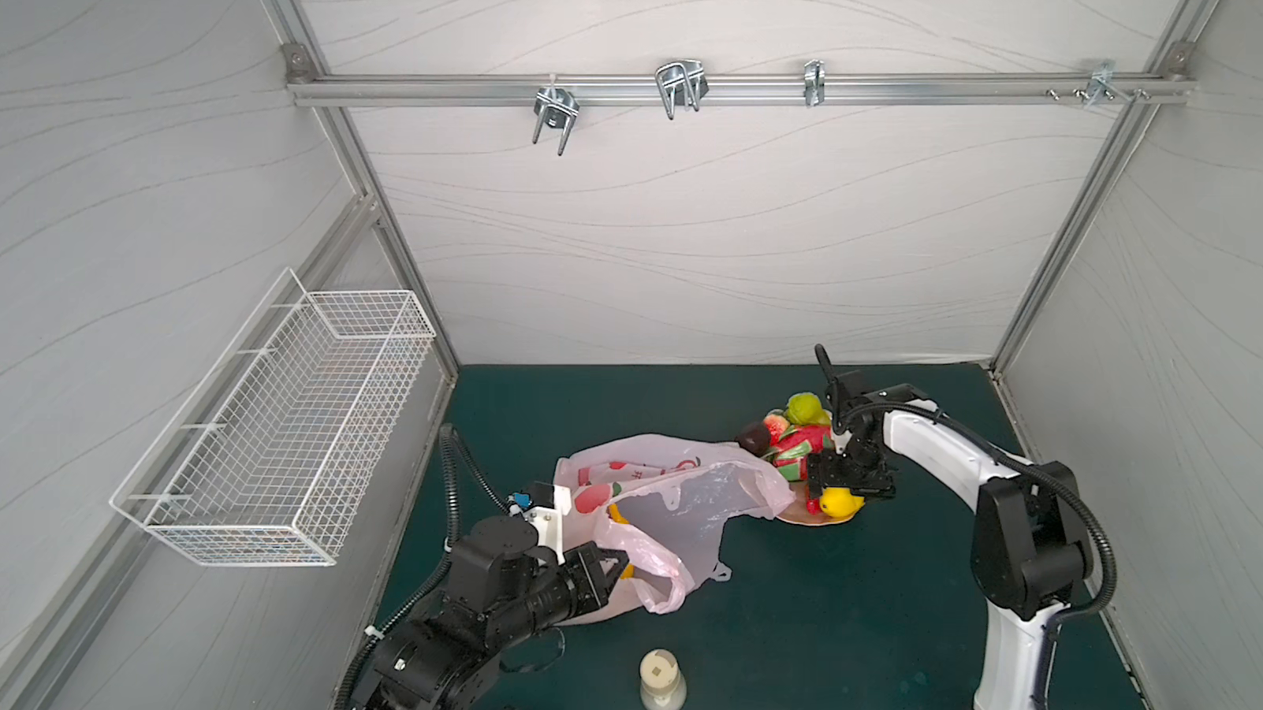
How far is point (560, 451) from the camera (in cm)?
103.9
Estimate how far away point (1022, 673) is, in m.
0.599
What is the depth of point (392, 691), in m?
0.446
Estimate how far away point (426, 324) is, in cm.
81.0
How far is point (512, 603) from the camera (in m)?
0.506
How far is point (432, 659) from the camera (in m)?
0.451
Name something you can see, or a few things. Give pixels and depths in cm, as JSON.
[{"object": "small beige bottle", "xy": [664, 689], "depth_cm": 73.7}, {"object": "green fruit at back", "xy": [803, 410], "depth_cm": 103.2}, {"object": "peach with leaf", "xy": [776, 424], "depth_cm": 102.3}]
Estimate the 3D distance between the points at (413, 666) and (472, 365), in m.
0.925
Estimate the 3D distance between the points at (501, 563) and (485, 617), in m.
0.046
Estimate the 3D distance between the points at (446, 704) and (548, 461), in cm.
62.9
